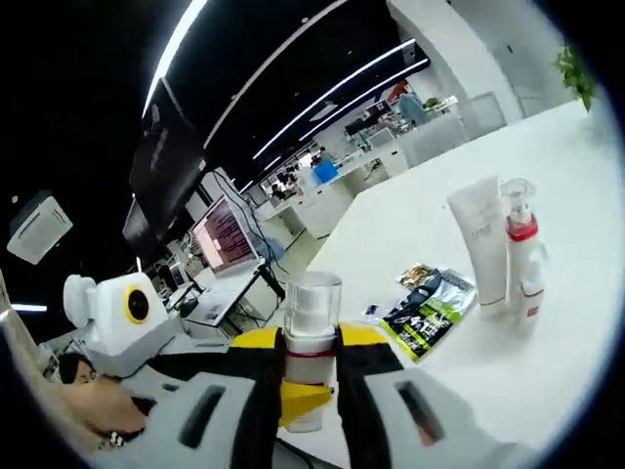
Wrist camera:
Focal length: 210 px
Query: Distance from camera to the white tube at (480,244): does it exceed 30 centimetres? True or false?
Result: false
Query: Let me know the depth of the lit monitor at (225,234). In cm, please. Roughly is fine.
Result: 64 centimetres or so.
Query: Tell me how far into the scene the dark-and-green sachet pack at (430,308) sits, measured from the camera. In cm, please. Roughly is fine.
Result: The camera is 27 centimetres from the dark-and-green sachet pack at (430,308).
Query: I want to know how far the spot at (141,182) is from the camera. In cm, please. Roughly is fine.
Result: The spot at (141,182) sits about 61 centimetres away.
Query: Depth to the spot at (325,262), please. In cm, please. Roughly is fine.
Result: Roughly 68 centimetres from the viewpoint.
Query: Are the camera and the spot at (418,335) separated by more than 10 centimetres? True or false?
Result: true
Query: what is distance between the lit monitor at (225,234) and the dark-and-green sachet pack at (430,308)
In cm, please. Roughly is fine.
Result: That's roughly 61 centimetres.
Query: The spot at (309,241) is further than the spot at (379,309) by how much (cm)? Roughly is fine.
Result: It's 310 centimetres deeper.
